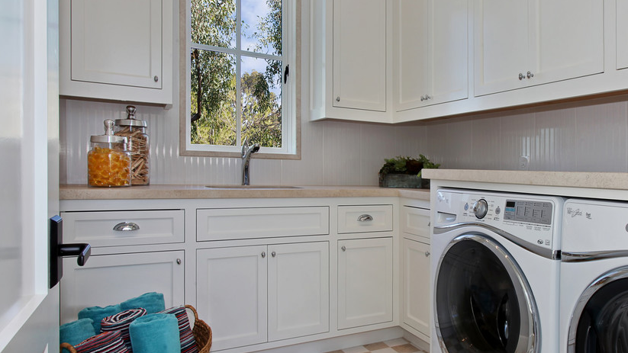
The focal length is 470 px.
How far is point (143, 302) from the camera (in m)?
1.838
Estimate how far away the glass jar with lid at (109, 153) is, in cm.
207.2
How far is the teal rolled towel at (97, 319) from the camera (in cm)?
177.1
